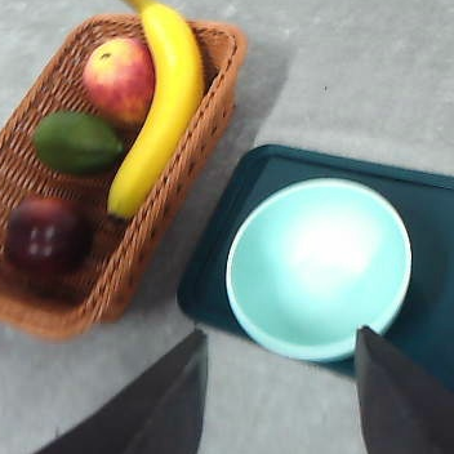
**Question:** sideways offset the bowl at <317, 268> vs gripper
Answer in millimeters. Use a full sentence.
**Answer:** Laterally, the bowl at <317, 268> lies away from the gripper tips by 28 mm right.

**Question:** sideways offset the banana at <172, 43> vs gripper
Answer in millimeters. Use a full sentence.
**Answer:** Laterally, the banana at <172, 43> lies away from the gripper tips by 89 mm left.

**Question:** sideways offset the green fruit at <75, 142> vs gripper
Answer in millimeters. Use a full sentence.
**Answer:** Laterally, the green fruit at <75, 142> lies away from the gripper tips by 169 mm left.

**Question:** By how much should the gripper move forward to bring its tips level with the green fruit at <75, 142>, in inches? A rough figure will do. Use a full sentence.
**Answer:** In the pointing direction, the distance still to close between the jaws and the green fruit at <75, 142> is 15 in.

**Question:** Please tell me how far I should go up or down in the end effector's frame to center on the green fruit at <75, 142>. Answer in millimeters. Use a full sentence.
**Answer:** The up/down offset of the green fruit at <75, 142> from the tool axis, in the gripper's own frame, is 52 mm down.

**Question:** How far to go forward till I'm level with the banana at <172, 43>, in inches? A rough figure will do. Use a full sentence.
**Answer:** Looking down the gripper's axis, the fingertips are behind the banana at <172, 43> by 16 in.

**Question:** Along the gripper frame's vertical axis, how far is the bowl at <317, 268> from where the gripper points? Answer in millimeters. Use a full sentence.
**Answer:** The up/down move of the end effector in its own frame that lines it up with the bowl at <317, 268> is 122 mm down.

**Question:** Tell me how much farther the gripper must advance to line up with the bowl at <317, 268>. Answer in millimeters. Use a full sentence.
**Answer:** In the pointing direction, the distance still to close between the jaws and the bowl at <317, 268> is 275 mm.

